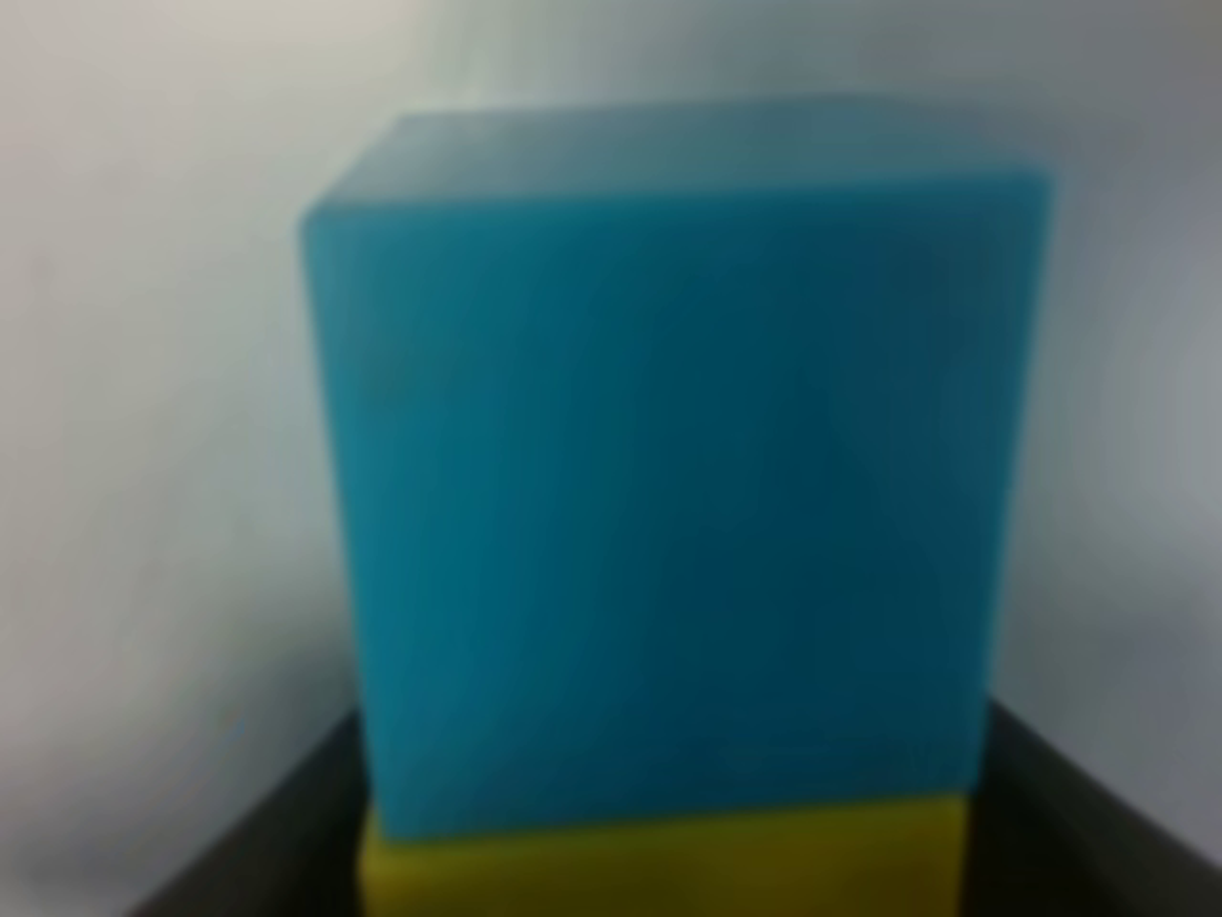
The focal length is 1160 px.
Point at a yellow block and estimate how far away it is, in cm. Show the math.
Location: (661, 862)
Endpoints: (358, 854), (963, 854)
Apparent size = 963 - 358 = 605 px
Actual size ≈ 5.0 cm
Depth = focal length · actual size / apparent size = 1160 · 5.0 / 605 = 9.6 cm
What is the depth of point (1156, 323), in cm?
12.7
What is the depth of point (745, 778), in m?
0.093
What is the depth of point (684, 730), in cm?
9.1
